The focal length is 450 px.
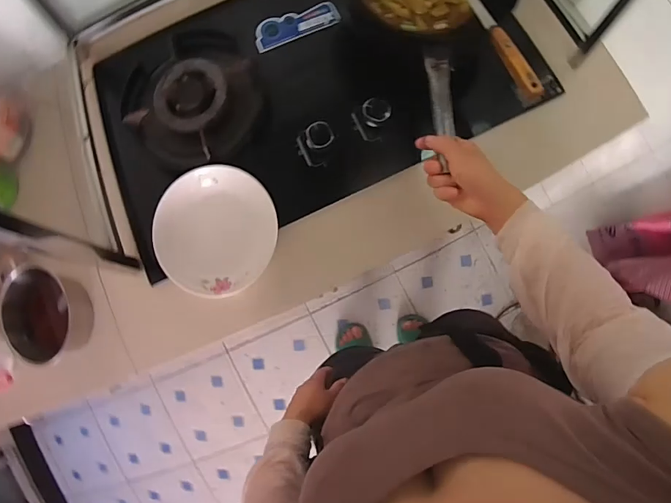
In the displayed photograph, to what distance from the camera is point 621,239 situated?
0.86m

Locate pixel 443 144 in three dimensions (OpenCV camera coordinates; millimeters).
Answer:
(127, -125, 513)

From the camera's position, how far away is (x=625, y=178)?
2.682 feet

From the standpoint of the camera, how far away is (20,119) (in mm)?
623

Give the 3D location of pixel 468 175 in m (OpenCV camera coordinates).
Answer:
(0.151, -0.085, 0.491)

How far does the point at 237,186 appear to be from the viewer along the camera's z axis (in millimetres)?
591

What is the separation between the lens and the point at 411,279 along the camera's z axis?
51.88 inches

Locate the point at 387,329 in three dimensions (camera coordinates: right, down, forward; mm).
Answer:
(161, 250, 1419)

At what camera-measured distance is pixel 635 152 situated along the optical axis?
29.50 inches

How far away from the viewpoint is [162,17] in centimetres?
65.9

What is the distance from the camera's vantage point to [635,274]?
0.77 meters

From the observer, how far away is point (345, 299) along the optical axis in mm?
1404
